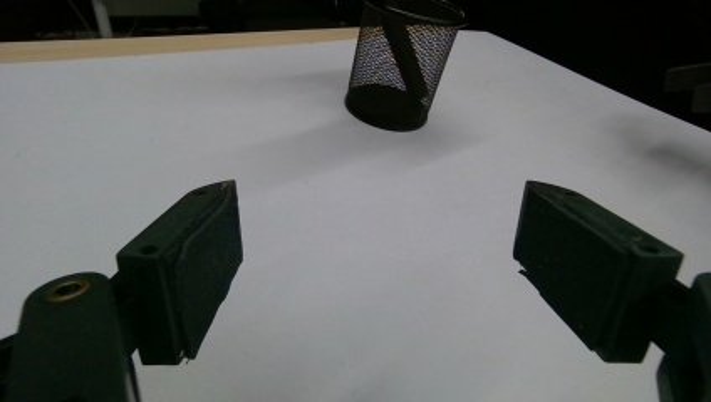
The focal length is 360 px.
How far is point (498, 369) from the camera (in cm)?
17.6
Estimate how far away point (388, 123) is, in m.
0.328
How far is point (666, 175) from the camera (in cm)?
37.4
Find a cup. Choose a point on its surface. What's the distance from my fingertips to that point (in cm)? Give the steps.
Where the fingertips would meet: at (388, 221), depth ≈ 11.2 cm
Cup: at (408, 27), depth ≈ 27.2 cm
Forward = object depth − fingertip depth = 27.2 − 11.2 = 16.0 cm
Right of the fingertips ≈ 3.1 cm
Down from the fingertips ≈ -13.7 cm
Total distance = √(forward² + right² + down²) = √(16.0² + 3.1² + (-13.7)²) = 21.3 cm
